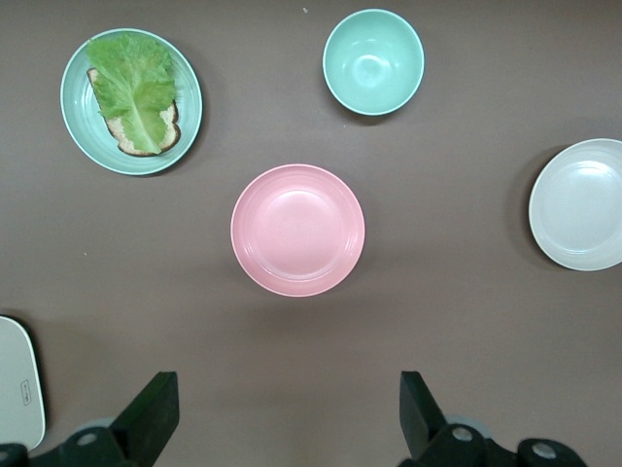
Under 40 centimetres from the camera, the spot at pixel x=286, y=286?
No.
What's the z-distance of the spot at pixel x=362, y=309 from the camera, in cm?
60 centimetres.
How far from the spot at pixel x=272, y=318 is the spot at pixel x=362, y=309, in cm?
14 centimetres.
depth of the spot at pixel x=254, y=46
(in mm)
545 millimetres.
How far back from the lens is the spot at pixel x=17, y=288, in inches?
23 inches.
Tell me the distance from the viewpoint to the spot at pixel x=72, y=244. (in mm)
582 millimetres.
